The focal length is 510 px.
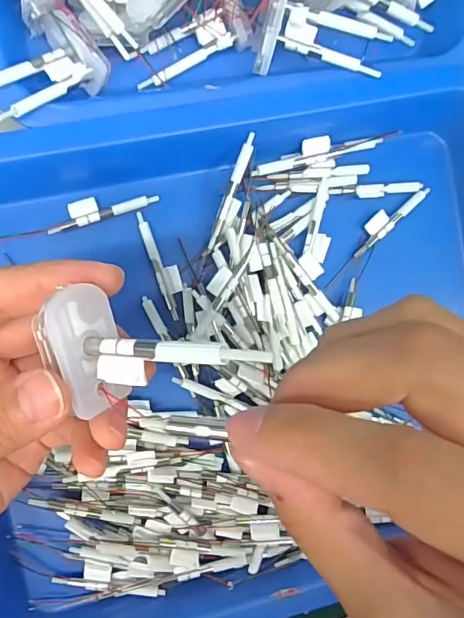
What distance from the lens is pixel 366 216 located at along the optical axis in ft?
0.98

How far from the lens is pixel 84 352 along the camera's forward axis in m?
0.14

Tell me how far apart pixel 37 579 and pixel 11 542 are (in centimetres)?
2.5

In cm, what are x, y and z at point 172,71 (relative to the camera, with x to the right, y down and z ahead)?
(-3.2, -12.2, 27.6)

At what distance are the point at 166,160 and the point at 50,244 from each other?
0.07 meters

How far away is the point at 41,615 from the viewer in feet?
0.80

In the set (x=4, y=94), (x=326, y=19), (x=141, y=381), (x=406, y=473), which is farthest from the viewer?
(x=326, y=19)

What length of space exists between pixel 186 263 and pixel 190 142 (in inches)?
2.41

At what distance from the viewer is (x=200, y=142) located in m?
0.27

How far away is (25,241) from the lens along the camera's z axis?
0.26 meters

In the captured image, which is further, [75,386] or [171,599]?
[171,599]

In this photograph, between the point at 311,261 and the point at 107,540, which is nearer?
the point at 107,540

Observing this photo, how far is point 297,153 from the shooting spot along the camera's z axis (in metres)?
0.29

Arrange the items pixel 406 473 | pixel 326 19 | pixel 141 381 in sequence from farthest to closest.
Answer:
pixel 326 19, pixel 141 381, pixel 406 473

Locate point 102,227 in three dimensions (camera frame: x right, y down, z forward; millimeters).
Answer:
(-69, -42, 268)

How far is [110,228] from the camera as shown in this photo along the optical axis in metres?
0.27

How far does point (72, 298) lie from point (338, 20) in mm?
207

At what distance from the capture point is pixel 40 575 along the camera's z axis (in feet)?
0.82

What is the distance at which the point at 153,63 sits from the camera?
274 mm

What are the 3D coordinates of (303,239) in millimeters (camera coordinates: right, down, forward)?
(39, -37, 291)

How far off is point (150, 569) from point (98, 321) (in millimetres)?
170

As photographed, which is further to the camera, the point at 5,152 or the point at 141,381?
the point at 5,152
